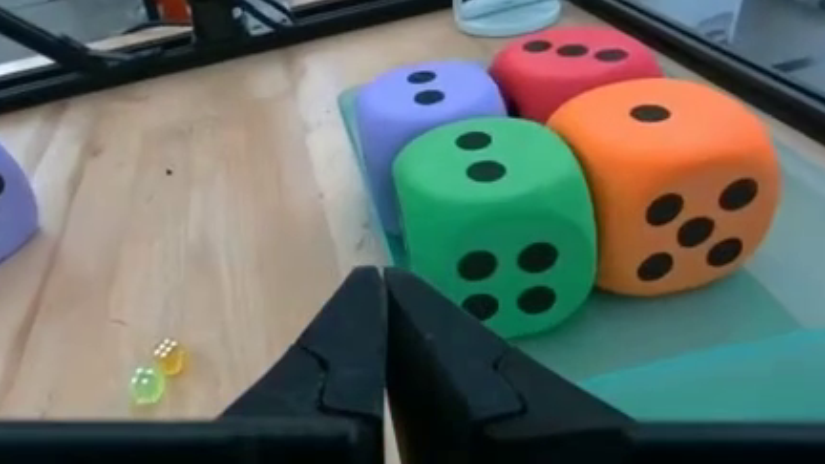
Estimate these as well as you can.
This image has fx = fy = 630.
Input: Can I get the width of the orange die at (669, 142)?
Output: about 7.8 cm
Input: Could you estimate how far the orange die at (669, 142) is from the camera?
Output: about 26.1 cm
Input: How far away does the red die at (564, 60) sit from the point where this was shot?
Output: about 34.3 cm
